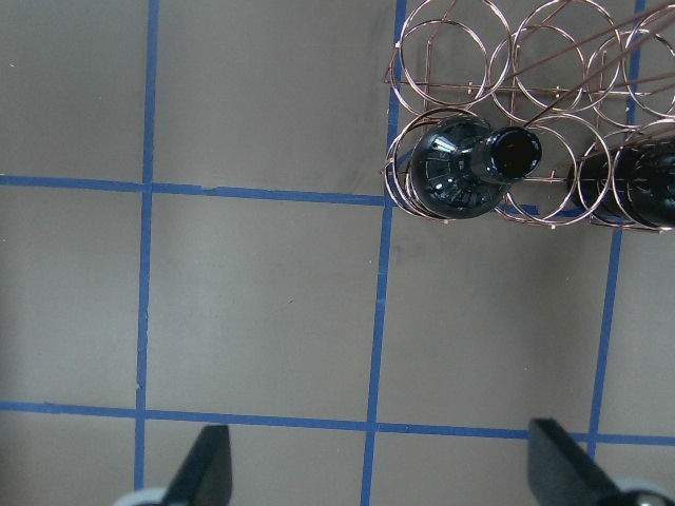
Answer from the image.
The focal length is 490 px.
Question: What distance separates the surface at (301, 314) from the camera? Give it in centimeters.
Answer: About 51 cm.

Question: Estimate the camera's range to the surface at (46, 82). Give it in centimeters.
Answer: About 48 cm.

Question: how far is it the surface at (547, 130) to the surface at (113, 172)
Give it in centimeters.
Answer: About 43 cm.

Question: How far back from the lens is the surface at (547, 130)? Give it in centimeters.
Answer: About 48 cm.

Question: Estimate how far from the lens the surface at (113, 172) is. Give it in centimeters.
Answer: About 49 cm.

Question: Tell me how far into the scene the surface at (579, 260) sits, measured from the camera. Give it in centimeters.
Answer: About 51 cm.

Question: is the surface at (413, 138) further away than 28 cm from cam
(yes/no)
Answer: Yes.

Question: Give the depth of the surface at (175, 236) relative to the camera. Give it in centimeters.
Answer: About 50 cm.

